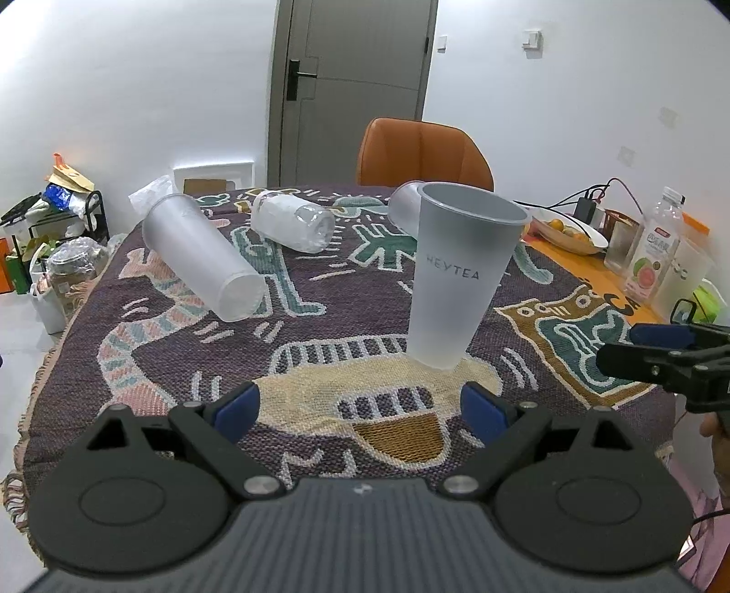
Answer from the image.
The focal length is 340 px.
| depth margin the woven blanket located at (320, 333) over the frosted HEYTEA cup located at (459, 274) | 9.1cm |
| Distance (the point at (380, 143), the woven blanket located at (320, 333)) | 75.4cm |
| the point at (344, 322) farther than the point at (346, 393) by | 7.3cm |
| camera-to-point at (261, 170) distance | 168.0cm |
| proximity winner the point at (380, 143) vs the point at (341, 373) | the point at (341, 373) |
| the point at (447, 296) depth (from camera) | 23.8cm |
